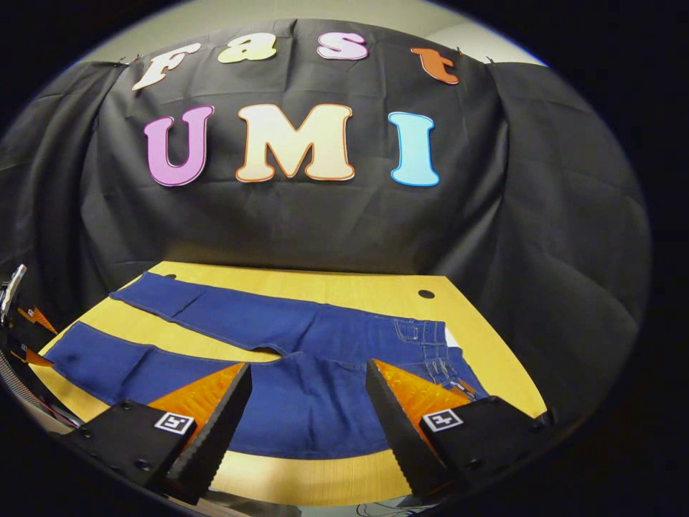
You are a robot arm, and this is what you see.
Say the depth of the surface at [191, 243].
A: 615 mm
B: 369 mm
=> A
I'm wondering how far the surface at [275, 204] is from the surface at [191, 243].
A: 505 mm
B: 313 mm
=> B
i need the depth for the surface at [425, 376]
A: 160 mm
B: 340 mm
=> B
The surface at [169, 183] is less than 300 mm from camera, true?
A: Yes
B: No
=> B
what is distance between the surface at [245, 418] and the surface at [425, 376]
A: 1218 mm
B: 304 mm
C: 609 mm
D: 152 mm
=> B
Give me the range from the camera to the surface at [236, 105].
A: 157 mm
B: 228 mm
C: 476 mm
D: 329 mm
=> C
